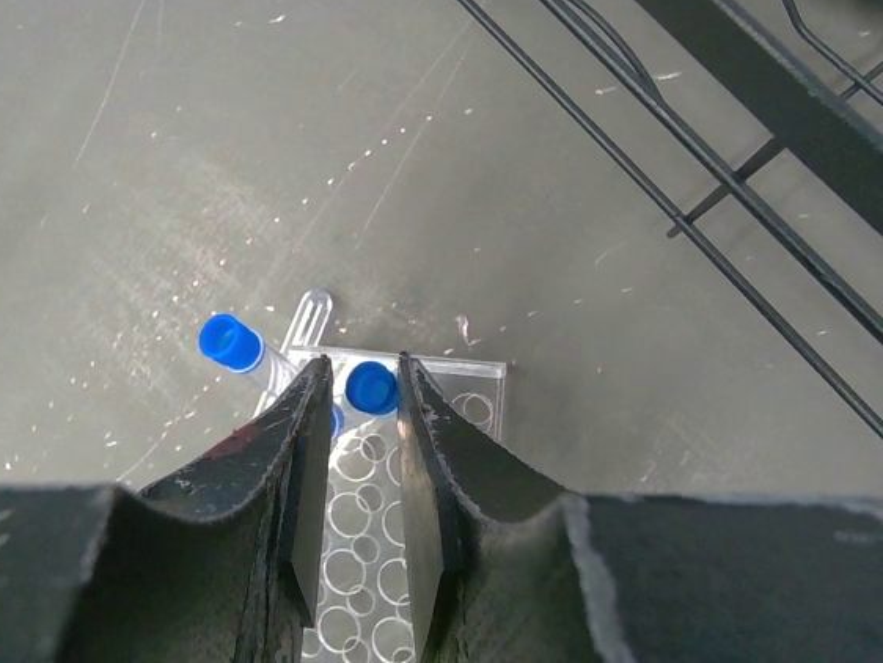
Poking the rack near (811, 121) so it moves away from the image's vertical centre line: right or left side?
left
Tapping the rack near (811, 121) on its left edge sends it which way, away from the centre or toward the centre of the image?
away from the centre
